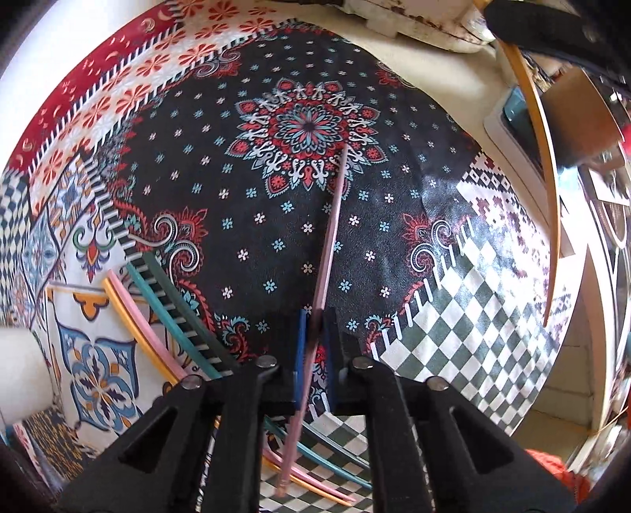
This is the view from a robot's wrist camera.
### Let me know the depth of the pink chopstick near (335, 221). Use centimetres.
13.4

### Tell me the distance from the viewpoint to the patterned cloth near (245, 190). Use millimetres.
135

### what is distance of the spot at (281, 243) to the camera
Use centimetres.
13.2

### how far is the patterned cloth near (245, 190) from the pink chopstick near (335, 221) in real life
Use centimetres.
5.6

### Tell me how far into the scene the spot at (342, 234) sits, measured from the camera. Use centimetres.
13.7

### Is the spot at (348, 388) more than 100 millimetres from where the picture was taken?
no

